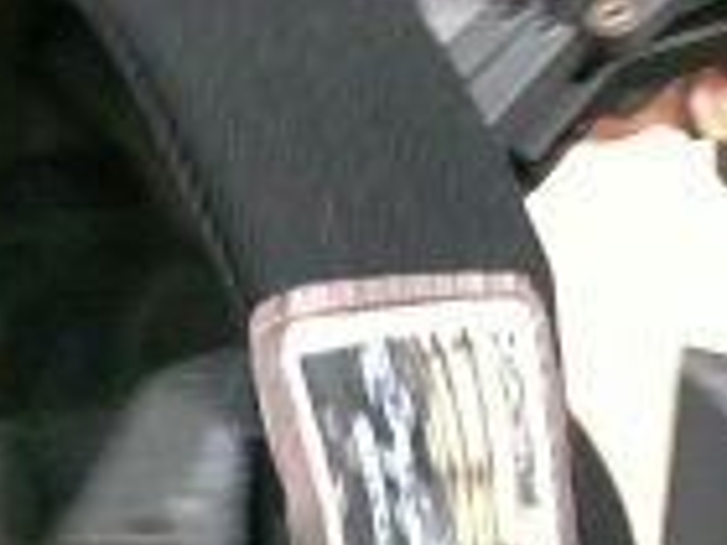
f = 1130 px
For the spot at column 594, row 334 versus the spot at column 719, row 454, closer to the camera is the spot at column 719, row 454.
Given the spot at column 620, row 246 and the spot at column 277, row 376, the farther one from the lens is the spot at column 620, row 246.
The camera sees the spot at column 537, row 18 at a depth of 21.2 centimeters.
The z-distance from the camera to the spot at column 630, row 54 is 20.3 centimeters.
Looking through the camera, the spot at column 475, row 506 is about 11.4 centimeters away.
